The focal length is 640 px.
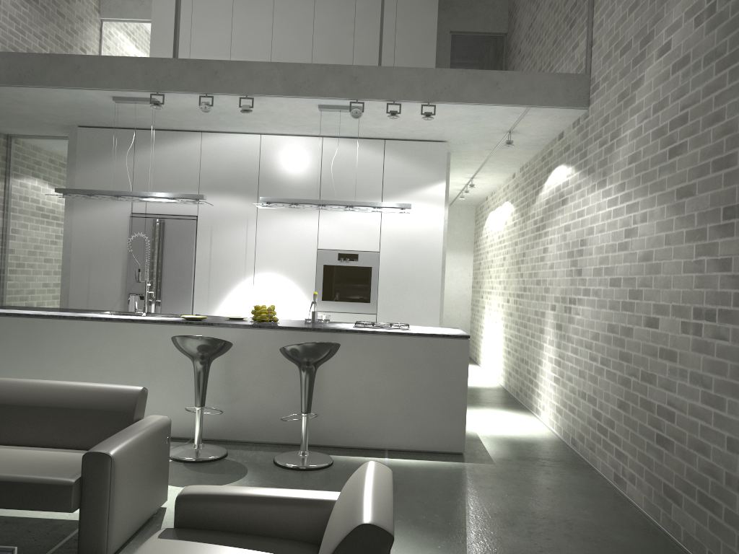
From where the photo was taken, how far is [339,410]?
5.26 m

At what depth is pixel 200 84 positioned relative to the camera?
572 centimetres

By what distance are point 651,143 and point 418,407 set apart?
2.65 metres

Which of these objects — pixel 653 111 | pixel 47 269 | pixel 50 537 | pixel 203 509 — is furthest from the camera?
pixel 47 269

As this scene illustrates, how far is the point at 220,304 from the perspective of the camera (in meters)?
7.21

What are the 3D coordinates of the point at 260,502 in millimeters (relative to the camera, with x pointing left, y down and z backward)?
(417, 860, -2441)

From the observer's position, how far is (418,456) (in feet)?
16.8

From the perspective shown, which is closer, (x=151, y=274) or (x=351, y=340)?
(x=351, y=340)

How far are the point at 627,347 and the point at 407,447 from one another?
6.26ft

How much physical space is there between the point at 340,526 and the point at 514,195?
748 centimetres

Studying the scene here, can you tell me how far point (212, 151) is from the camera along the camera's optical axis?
7229 mm

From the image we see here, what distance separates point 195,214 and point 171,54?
350 cm

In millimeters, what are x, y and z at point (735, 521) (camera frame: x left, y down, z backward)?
(-1733, 1159, -3028)

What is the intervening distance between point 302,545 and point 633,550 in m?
2.05

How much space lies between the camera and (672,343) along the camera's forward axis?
3774 millimetres

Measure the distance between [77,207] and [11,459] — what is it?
469 centimetres

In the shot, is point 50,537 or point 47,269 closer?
point 50,537

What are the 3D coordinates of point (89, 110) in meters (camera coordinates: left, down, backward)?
(2.87, -1.71, -6.57)

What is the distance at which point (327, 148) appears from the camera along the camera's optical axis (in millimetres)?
7195

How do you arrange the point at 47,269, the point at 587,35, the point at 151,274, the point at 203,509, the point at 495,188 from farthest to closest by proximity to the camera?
the point at 495,188 → the point at 47,269 → the point at 151,274 → the point at 587,35 → the point at 203,509

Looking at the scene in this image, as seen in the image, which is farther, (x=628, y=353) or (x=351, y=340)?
(x=351, y=340)

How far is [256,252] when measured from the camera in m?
7.21

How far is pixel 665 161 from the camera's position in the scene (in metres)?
3.99
